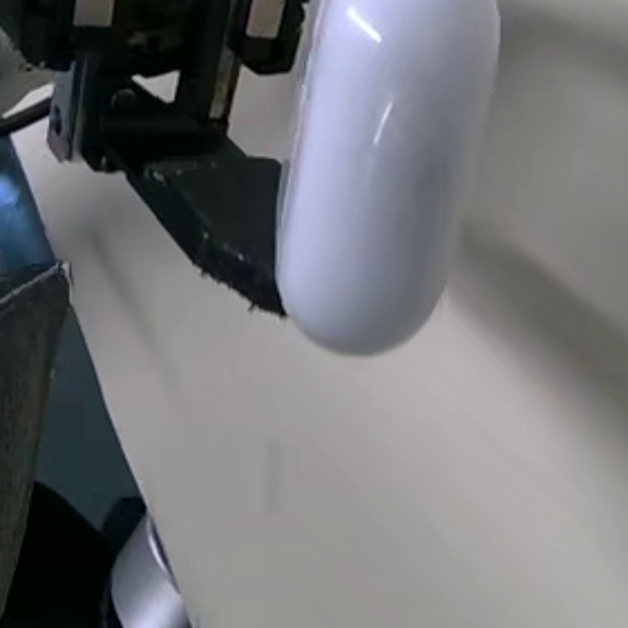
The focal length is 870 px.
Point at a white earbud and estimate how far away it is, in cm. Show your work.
Location: (396, 88)
Edge pixels: (297, 128), (478, 162)
Size in pixels = sqrt((478 - 297)^2 + (162 - 128)^2) = 184 px
Physical size: about 2.0 cm
Depth = focal length * physical size / size in pixels = 870 * 2.0 / 184 = 9.5 cm
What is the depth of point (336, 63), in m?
0.09
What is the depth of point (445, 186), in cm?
9.1
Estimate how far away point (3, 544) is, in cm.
7.9
